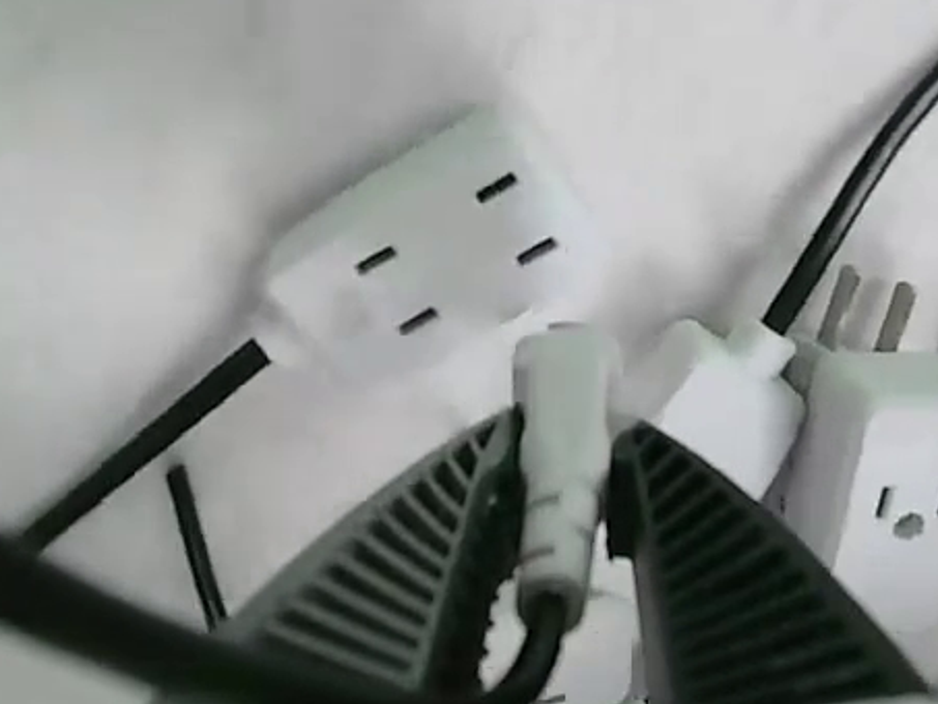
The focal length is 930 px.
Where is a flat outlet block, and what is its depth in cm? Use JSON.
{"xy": [423, 255], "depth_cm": 15.8}
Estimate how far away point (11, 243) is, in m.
0.160
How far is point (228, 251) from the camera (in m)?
0.167
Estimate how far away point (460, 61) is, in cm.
16.5
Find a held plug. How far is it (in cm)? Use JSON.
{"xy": [562, 444], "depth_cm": 12.0}
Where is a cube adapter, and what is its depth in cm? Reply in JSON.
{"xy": [893, 466], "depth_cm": 16.2}
